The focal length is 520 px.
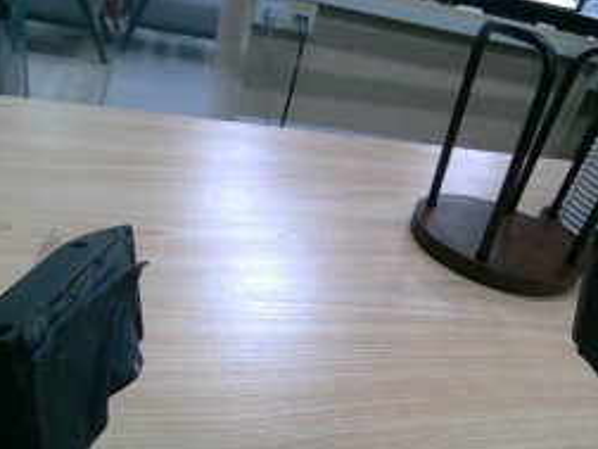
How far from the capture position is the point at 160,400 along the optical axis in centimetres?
17.0

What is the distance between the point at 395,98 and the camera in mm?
1638

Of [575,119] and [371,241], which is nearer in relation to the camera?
[371,241]

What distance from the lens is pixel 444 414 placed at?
0.627 ft

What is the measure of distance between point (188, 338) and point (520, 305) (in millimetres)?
179

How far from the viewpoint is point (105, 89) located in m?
2.52

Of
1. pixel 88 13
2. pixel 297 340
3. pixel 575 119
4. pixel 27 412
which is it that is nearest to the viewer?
pixel 27 412

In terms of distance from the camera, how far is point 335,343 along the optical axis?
21.4cm

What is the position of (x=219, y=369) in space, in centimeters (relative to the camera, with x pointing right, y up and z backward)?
(-2.9, -5.3, -18.8)

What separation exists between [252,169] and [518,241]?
182 mm

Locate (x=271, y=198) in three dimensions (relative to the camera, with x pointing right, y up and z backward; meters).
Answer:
(-0.017, 0.016, -0.328)

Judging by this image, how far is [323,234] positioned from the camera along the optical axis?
0.980 feet

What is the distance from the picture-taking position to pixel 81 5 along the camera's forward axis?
2814 mm

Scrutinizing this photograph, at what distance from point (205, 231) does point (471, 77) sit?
0.18 metres

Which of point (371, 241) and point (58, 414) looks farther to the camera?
point (371, 241)

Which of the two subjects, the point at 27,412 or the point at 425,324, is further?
the point at 425,324

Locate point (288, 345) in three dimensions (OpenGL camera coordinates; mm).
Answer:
(-4, -49, -207)

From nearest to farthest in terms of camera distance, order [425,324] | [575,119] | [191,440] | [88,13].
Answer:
[191,440] → [425,324] → [575,119] → [88,13]

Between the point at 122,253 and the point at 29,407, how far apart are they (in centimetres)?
3.2

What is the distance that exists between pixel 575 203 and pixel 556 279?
88mm

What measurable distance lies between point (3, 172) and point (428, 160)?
33.6cm

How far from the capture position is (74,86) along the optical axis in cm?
244.7

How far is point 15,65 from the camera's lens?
1.47 m
